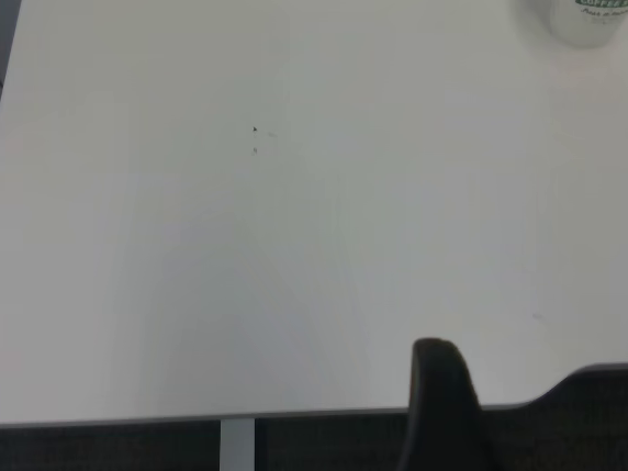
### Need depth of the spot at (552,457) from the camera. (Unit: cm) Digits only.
128.5

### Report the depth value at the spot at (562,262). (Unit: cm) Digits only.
50.8

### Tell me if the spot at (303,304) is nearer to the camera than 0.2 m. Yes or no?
no

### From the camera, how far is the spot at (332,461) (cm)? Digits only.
130.0

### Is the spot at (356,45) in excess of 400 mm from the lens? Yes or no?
yes

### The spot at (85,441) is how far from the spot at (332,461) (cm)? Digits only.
49.0

